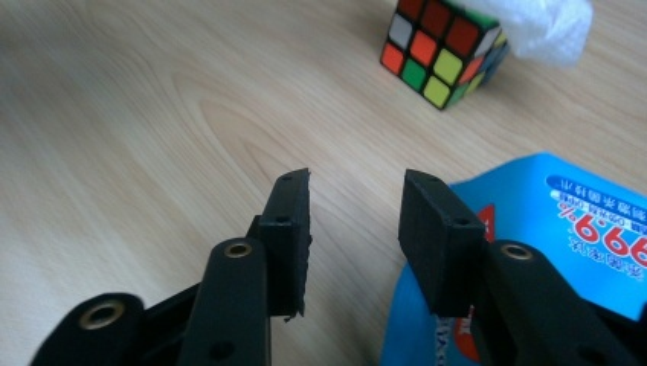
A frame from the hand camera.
Is the camera more than 70 mm away from the blue wipe pack @ <557, 229>? Reply YES or NO. Answer: YES.
distance from camera to the point at <556, 343>, in millimeters? Answer: Approx. 47 mm.
I'd like the distance from the camera to the point at <64, 279>. In millimeters, please. Answer: Approx. 128 mm.
Depth comparison between the point at <205, 176> and the point at <486, 336>: which is farther? Answer: The point at <205, 176>.
In this picture, how far from the camera is the point at <482, 295>, in millimeters? Answer: Approx. 71 mm.
Is the point at <185, 299> nearer the camera than the point at <458, 54>, or is it the reverse? Answer: The point at <185, 299>.
